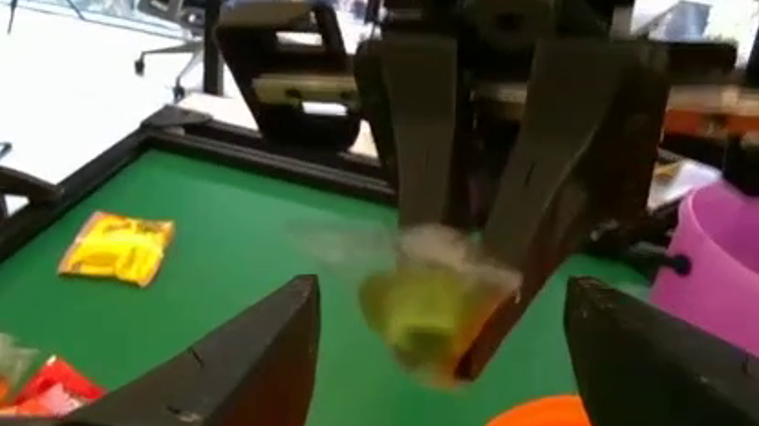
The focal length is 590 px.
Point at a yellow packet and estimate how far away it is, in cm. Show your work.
Location: (119, 245)
Endpoints: (76, 241), (163, 255)
Apparent size = √((163 - 76)² + (255 - 241)²) = 88 px
Actual size ≈ 7.3 cm
Depth = focal length × actual size / apparent size = 590 × 7.3 / 88 = 48.9 cm
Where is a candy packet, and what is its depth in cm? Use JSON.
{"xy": [432, 286], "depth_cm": 11.6}
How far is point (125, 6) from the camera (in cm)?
337.1
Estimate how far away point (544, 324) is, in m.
0.49
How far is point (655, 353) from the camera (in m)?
0.07
